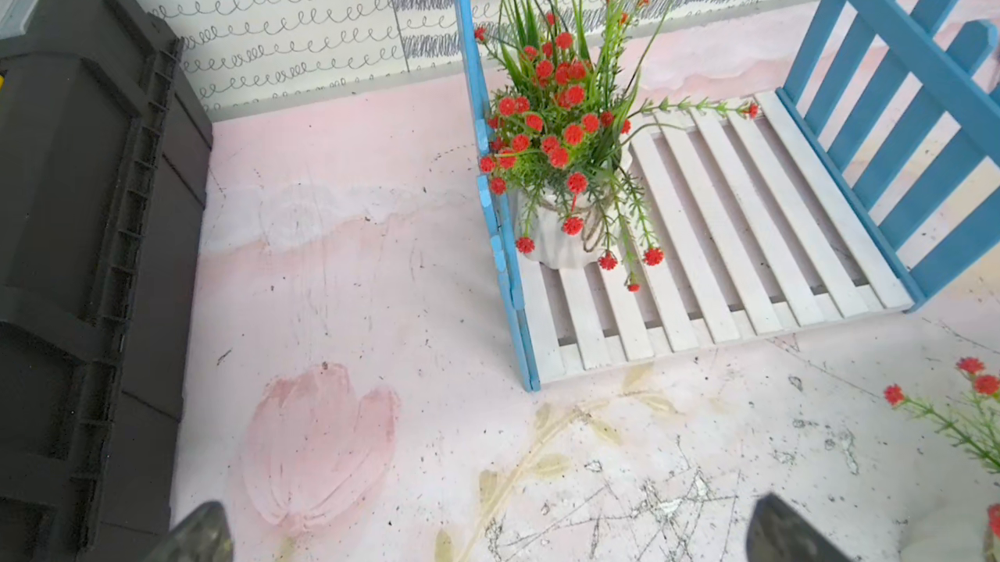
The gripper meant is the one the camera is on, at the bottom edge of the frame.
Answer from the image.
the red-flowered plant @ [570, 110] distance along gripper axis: 20.5 centimeters
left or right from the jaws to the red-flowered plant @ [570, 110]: right
